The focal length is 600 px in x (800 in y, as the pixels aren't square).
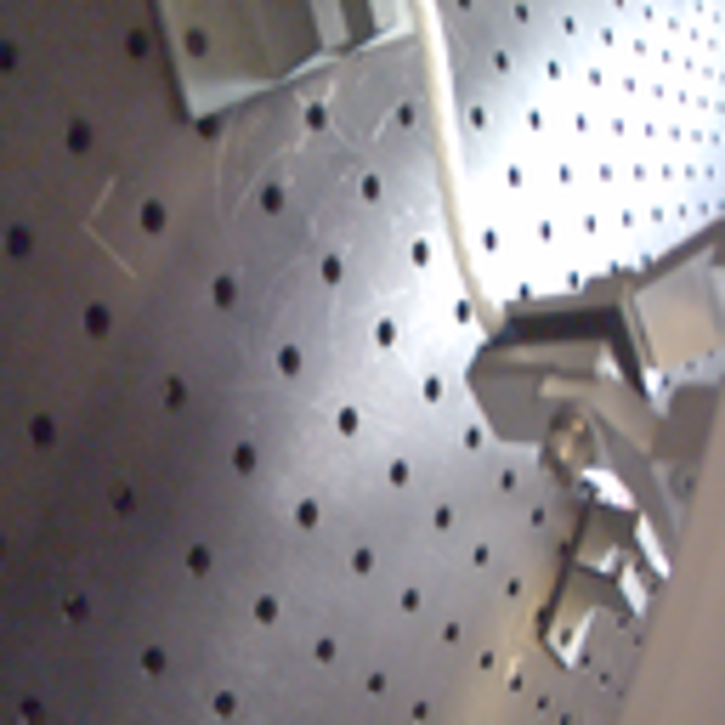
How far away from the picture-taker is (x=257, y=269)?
0.525 feet

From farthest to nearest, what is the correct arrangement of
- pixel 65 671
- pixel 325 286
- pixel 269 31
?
pixel 325 286 > pixel 269 31 > pixel 65 671

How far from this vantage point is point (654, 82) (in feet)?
0.960

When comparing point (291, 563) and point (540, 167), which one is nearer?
point (291, 563)

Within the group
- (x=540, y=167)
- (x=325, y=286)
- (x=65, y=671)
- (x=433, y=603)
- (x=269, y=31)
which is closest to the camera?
(x=65, y=671)

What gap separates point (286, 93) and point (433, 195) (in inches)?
2.31

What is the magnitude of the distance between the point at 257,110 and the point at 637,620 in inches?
10.95

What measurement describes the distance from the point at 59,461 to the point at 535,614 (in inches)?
7.69

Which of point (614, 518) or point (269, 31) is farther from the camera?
point (614, 518)

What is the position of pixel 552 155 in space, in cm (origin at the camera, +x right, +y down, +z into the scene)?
(7.7, -6.6, 23.5)

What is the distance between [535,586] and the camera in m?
0.238

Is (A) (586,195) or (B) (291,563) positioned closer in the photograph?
(B) (291,563)

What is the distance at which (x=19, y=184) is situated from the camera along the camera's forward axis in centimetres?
12.2

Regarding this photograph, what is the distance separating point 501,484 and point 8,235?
0.179m

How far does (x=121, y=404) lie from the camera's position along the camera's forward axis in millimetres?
139

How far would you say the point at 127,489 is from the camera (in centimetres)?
14.4

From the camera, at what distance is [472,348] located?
0.686ft

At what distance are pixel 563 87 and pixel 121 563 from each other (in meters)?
0.221

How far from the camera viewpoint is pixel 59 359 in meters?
0.129

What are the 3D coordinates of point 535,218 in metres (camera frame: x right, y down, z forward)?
(0.067, -0.045, 0.229)

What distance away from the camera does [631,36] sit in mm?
277

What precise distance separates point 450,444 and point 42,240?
138mm

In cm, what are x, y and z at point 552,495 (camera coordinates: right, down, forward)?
(7.8, 4.1, 24.2)
